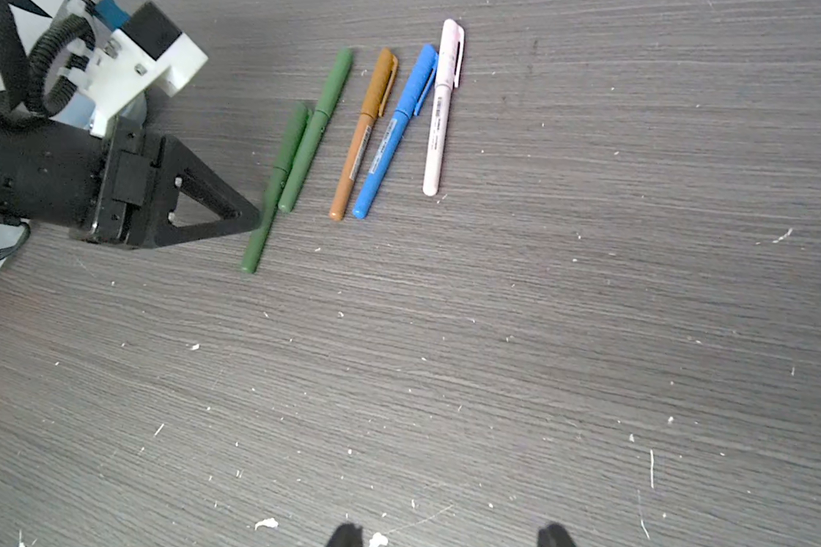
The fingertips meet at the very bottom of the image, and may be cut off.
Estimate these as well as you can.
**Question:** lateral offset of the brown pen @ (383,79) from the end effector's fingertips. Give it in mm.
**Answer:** Approximately 63 millimeters to the left.

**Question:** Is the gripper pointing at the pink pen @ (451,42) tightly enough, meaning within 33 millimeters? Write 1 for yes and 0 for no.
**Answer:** 0

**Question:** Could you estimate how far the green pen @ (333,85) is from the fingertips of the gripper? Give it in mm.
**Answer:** 378 millimeters, roughly.

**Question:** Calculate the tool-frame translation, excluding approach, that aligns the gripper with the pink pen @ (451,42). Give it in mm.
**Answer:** It's 9 millimeters to the left and 62 millimeters up in the gripper's frame.

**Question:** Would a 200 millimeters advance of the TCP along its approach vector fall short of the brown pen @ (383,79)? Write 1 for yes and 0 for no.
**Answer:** 1

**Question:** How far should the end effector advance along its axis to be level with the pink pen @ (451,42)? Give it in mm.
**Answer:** 346 millimeters ahead.

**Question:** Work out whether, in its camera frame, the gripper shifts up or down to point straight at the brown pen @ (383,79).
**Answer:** That's a move up.

